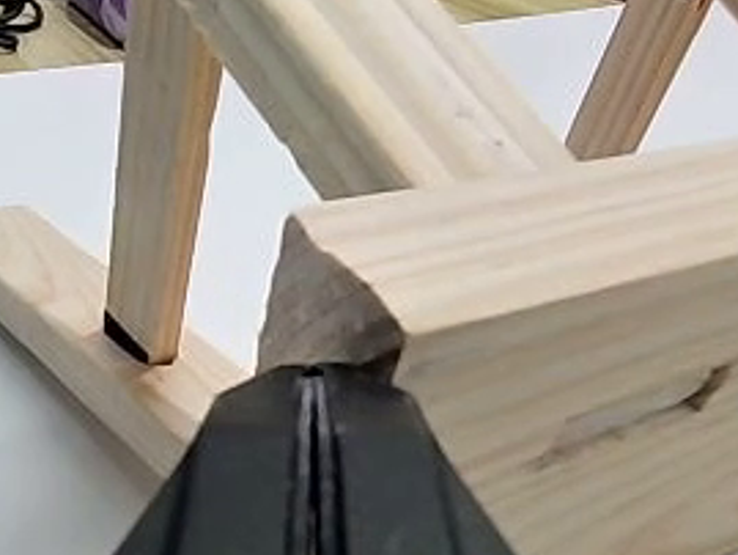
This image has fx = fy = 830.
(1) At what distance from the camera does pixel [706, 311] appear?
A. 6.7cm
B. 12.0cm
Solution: B.
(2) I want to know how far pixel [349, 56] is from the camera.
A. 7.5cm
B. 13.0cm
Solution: B.
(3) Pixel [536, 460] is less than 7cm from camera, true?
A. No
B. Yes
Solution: A.
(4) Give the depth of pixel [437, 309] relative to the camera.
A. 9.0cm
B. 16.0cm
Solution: A.
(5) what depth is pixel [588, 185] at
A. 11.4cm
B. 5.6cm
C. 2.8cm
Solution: A.
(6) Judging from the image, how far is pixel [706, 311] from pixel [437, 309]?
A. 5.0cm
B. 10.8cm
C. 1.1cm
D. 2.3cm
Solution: A.
